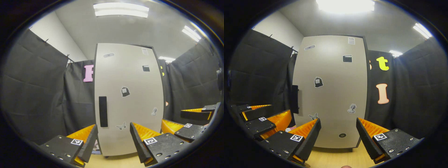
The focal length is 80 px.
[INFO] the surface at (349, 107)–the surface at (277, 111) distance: 104.0 cm
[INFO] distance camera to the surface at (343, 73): 29.3 cm
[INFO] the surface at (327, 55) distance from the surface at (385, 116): 96.9 cm
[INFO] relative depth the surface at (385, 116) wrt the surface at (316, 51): 40.6 cm
